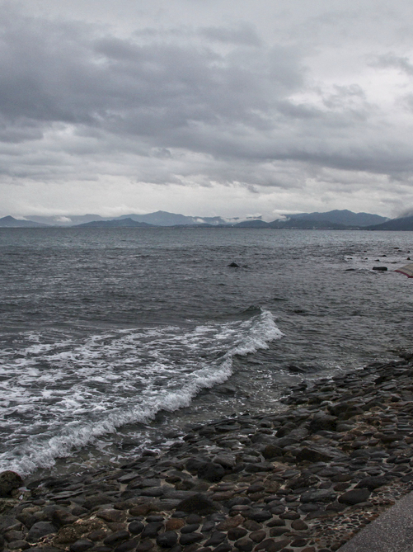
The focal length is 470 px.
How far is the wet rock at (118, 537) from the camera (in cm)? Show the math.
Edge pixels: (104, 544), (128, 532)
Real span ≈ 32.6 cm
Span in pixels = √((128 − 104)² + (544 − 532)²) = 27 px
Distance from the camera = focal length × real span ÷ span in pixels = 470 × 32.6 ÷ 27 = 567.5 cm
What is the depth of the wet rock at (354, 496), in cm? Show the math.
Edge pixels: (338, 501), (370, 492)
Real span ≈ 40.6 cm
Span in pixels = √((370 − 338)² + (501 − 492)²) = 33 px
Distance from the camera = focal length × real span ÷ span in pixels = 470 × 40.6 ÷ 33 = 578.2 cm
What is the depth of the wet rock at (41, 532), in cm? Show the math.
Edge pixels: (26, 539), (54, 526)
Real span ≈ 38.5 cm
Span in pixels = √((54 − 26)² + (539 − 526)²) = 31 px
Distance from the camera = focal length × real span ÷ span in pixels = 470 × 38.5 ÷ 31 = 583.7 cm
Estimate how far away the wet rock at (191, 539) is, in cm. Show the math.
Edge pixels: (179, 540), (203, 536)
Real span ≈ 28.6 cm
Span in pixels = √((203 − 179)² + (540 − 536)²) = 24 px
Distance from the camera = focal length × real span ÷ span in pixels = 470 × 28.6 ÷ 24 = 560.1 cm
